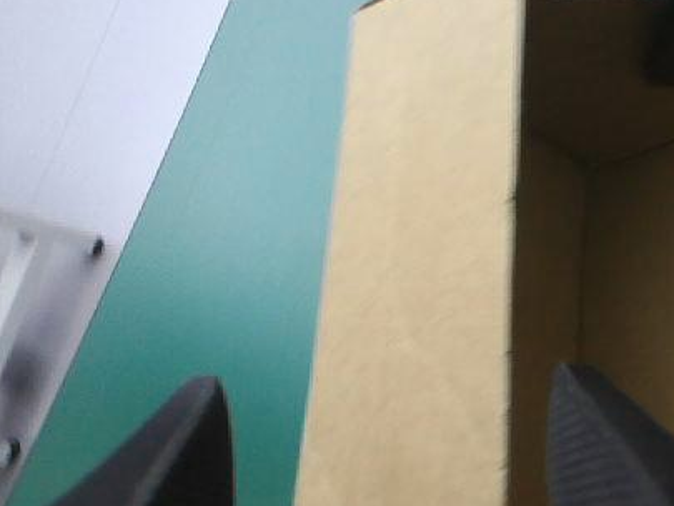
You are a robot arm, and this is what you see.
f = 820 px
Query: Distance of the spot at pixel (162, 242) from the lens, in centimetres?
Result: 67.1 cm, roughly.
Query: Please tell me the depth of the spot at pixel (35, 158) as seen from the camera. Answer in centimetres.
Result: About 209.5 cm.
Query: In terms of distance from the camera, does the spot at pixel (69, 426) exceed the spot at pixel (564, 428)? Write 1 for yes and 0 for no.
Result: 1
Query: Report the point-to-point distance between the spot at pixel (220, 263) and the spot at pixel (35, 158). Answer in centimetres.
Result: It's about 163.3 cm.
